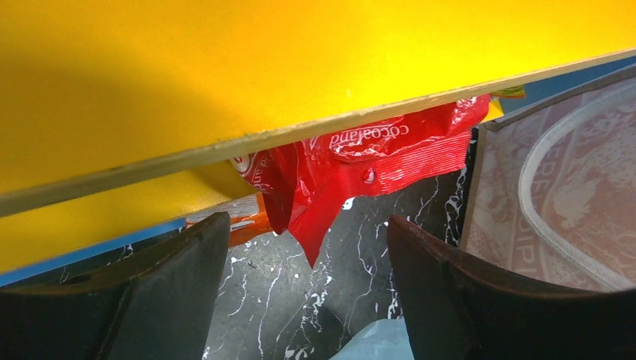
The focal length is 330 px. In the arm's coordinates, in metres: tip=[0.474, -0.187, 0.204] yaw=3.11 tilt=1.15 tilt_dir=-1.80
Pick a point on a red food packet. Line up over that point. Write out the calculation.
Red food packet: pixel (365, 160)
Where the gripper would land: (307, 221)
Error right in the image ≈ 0.029 m
Error up in the image ≈ 0.031 m
Image right, in the arm's axes = (cos(yaw), sin(yaw)) = (cos(3.11), sin(3.11)) = (-1.000, 0.032)
Image up, in the arm's axes = (-sin(yaw), cos(yaw)) = (-0.032, -1.000)
Move = error right × image right + error up × image up = 0.029 × (-1.000, 0.032) + 0.031 × (-0.032, -1.000) = (-0.030, -0.030) m
New position = tip + move = (0.474, -0.187) + (-0.030, -0.030) = (0.444, -0.217) m
Length of the move = √((-0.030)² + (-0.030)²) = 0.042 m
Lined up already (within 0.02 m)? 0.042 ≥ 0.02, so no
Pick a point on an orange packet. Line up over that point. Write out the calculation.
Orange packet: pixel (250, 225)
Where the gripper would land: (307, 221)
Error right in the image ≈ 0.002 m
Error up in the image ≈ 0.009 m
Image right, in the arm's axes = (cos(yaw), sin(yaw)) = (cos(3.11), sin(3.11)) = (-1.000, 0.032)
Image up, in the arm's axes = (-sin(yaw), cos(yaw)) = (-0.032, -1.000)
Move = error right × image right + error up × image up = 0.002 × (-1.000, 0.032) + 0.009 × (-0.032, -1.000) = (-0.002, -0.009) m
New position = tip + move = (0.474, -0.187) + (-0.002, -0.009) = (0.472, -0.196) m
Length of the move = √((-0.002)² + (-0.009)²) = 0.009 m
Lined up already (within 0.02 m)? 0.009 < 0.02, so yes
